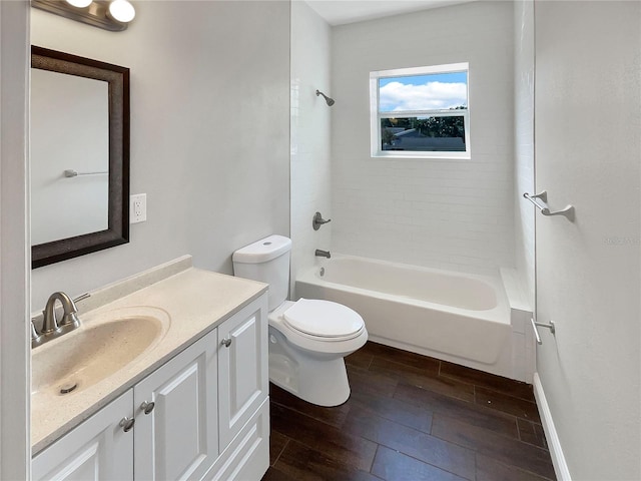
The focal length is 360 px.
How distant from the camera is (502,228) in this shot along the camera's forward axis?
293 centimetres

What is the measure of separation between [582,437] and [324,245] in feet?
7.92

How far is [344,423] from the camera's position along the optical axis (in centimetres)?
188

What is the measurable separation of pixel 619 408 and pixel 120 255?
5.50 ft

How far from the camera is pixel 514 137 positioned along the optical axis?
9.01ft

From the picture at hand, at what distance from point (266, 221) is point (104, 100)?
1223 millimetres

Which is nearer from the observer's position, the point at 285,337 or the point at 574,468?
the point at 574,468

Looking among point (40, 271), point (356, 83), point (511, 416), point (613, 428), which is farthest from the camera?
point (356, 83)

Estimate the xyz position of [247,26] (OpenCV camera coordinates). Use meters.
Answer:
(-0.42, -1.23, 2.07)

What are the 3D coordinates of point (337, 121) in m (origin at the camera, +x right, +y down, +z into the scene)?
(0.15, -1.11, 3.39)

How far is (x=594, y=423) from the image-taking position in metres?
1.12

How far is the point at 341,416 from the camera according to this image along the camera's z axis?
6.34 ft

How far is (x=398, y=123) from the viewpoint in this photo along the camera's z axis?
3.38 m

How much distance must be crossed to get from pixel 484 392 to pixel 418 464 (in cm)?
75

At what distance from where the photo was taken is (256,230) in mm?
2279

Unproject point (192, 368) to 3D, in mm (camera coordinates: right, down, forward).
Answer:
(-402, 402, 1139)

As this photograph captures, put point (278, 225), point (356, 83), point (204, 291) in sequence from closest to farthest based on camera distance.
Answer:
point (204, 291) < point (278, 225) < point (356, 83)

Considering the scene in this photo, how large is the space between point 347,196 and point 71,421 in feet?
9.56

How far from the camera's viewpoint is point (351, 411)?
6.47 ft

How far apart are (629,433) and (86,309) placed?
1.65 m

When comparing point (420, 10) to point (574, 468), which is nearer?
point (574, 468)

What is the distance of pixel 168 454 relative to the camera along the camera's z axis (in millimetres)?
1056
